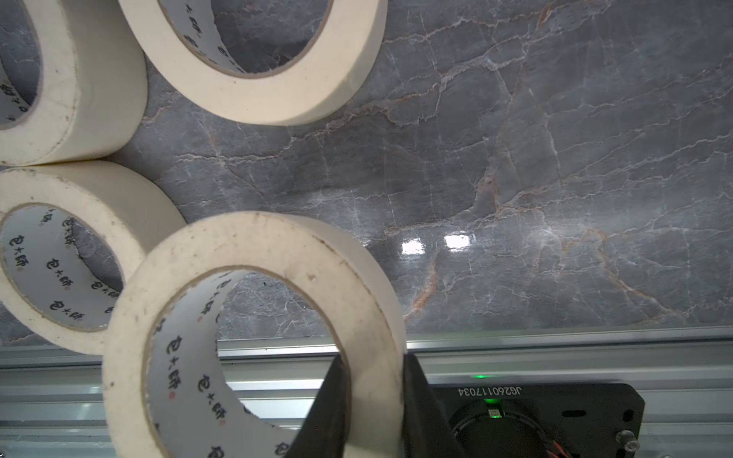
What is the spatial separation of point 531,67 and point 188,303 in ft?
0.622

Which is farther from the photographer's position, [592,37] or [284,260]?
[592,37]

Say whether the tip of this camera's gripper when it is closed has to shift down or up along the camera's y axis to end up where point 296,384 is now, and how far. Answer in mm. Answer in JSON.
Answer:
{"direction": "down", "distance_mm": 72}

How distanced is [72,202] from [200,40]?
0.368ft

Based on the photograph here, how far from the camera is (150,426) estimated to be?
91 millimetres

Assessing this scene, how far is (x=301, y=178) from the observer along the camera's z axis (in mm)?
164

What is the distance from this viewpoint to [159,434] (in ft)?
0.299

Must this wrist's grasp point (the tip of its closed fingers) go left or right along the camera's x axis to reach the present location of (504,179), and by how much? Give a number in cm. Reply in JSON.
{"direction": "right", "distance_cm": 7.9}

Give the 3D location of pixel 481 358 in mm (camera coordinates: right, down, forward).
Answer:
(80, 92, 187)

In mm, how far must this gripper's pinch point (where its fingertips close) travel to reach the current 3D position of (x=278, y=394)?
166

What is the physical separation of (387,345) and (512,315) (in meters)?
0.138

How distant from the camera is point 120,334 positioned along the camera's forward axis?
0.296 ft

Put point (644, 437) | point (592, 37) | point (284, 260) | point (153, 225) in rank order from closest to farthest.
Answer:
point (284, 260) < point (592, 37) < point (153, 225) < point (644, 437)

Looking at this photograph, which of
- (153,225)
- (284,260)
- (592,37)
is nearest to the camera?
(284,260)

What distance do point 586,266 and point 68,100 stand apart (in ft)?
0.983

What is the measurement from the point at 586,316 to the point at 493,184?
10.9 cm

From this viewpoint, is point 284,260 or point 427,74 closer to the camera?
point 284,260

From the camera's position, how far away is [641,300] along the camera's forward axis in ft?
0.548

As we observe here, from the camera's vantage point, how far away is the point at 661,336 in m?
0.173

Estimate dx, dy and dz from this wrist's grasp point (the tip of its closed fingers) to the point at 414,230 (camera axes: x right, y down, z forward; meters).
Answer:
(0.028, -0.046, 0.072)

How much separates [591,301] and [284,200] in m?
0.211

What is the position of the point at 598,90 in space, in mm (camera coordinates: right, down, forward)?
(121, -66, 137)

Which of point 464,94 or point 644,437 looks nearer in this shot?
point 464,94

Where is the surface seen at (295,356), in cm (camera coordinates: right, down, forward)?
(-6.0, 9.9, 20.4)

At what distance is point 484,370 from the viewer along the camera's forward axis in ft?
0.612

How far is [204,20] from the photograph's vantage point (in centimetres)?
13.7

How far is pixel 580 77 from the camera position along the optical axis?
0.448 feet
